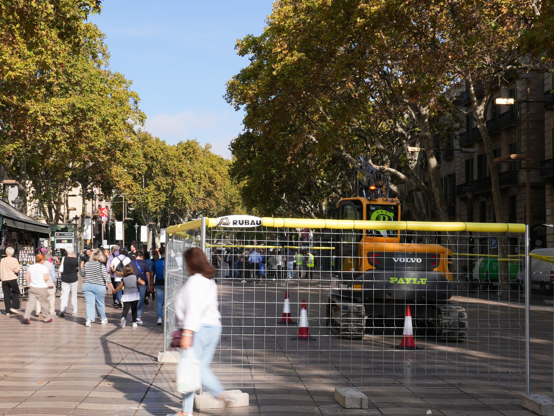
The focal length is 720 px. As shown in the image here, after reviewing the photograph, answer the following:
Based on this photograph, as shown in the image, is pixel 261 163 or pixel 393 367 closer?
pixel 393 367

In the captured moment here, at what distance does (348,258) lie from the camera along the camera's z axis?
749 cm

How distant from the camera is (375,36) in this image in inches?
838

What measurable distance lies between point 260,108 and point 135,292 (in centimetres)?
1554

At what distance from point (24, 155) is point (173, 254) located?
1052 inches

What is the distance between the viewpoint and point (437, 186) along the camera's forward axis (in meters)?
26.5

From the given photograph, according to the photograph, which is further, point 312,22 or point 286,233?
point 312,22

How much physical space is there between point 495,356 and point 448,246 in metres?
2.98

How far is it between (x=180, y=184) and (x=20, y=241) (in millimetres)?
48871

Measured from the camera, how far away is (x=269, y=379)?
862cm

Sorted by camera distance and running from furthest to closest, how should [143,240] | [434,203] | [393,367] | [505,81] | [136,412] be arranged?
[143,240]
[434,203]
[505,81]
[393,367]
[136,412]

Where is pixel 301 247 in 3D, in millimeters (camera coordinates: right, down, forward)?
(252, 410, 7400)

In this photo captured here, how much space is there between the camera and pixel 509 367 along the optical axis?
30.2 feet

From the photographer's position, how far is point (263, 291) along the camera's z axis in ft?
24.3

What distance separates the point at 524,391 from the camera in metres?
8.15

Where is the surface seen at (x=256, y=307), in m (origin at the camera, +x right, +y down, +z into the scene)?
(-0.22, 1.07, 7.70)

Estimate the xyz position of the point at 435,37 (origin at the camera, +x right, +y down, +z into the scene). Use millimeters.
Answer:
(4366, -4702, 20497)

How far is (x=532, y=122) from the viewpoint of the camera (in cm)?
3614

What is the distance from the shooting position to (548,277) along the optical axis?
26.9 m

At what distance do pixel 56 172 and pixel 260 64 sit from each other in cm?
1449

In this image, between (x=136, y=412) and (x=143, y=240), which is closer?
(x=136, y=412)

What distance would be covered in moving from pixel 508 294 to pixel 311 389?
235cm

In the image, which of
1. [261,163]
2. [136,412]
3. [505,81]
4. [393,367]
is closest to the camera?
[136,412]
